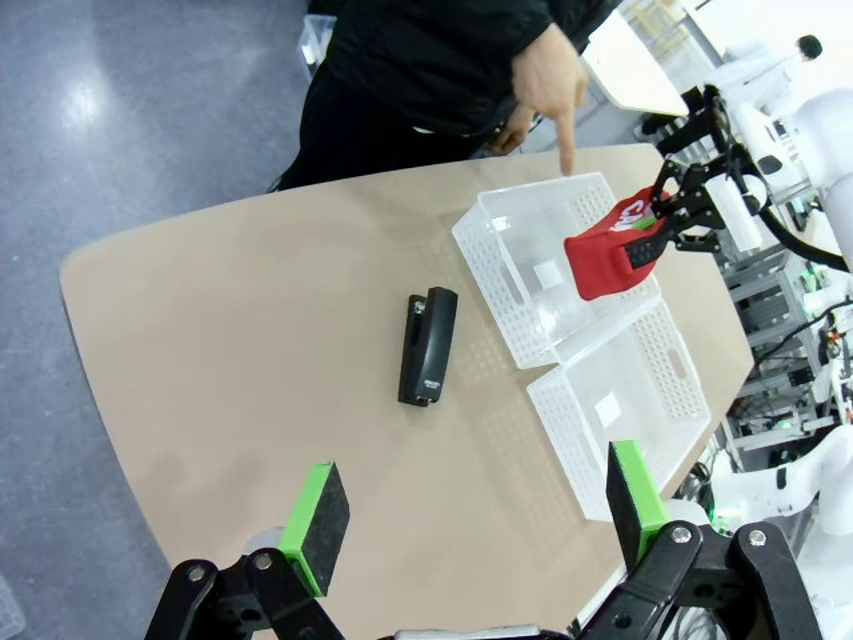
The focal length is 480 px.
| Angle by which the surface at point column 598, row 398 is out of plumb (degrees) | 89 |
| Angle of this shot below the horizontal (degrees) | 53 |
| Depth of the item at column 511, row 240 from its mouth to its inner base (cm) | 7.1 |
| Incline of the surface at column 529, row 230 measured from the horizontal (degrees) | 1 |
